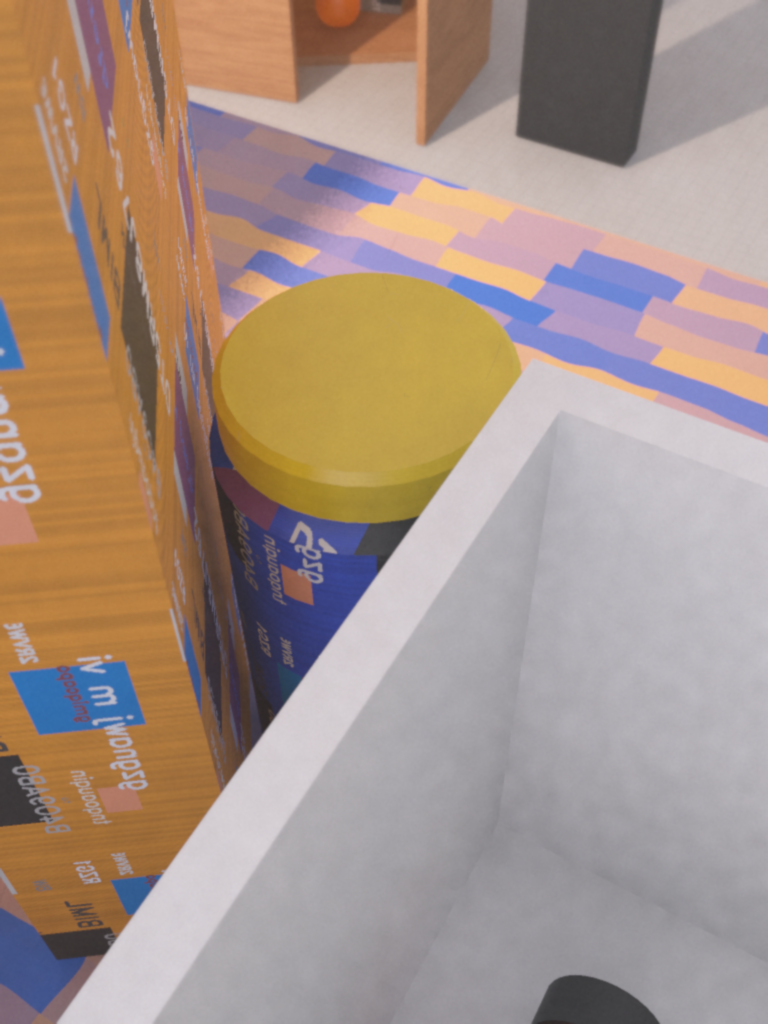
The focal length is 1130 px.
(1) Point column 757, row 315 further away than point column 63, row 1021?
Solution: Yes
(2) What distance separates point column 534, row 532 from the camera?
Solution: 21.9 cm
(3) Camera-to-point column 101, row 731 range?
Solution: 21.8 cm
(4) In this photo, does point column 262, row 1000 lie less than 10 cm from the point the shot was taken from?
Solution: No
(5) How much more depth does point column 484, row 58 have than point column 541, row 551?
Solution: 159.5 cm
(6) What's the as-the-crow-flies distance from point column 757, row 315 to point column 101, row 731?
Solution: 35.4 cm
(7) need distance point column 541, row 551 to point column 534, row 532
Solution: 1.1 cm
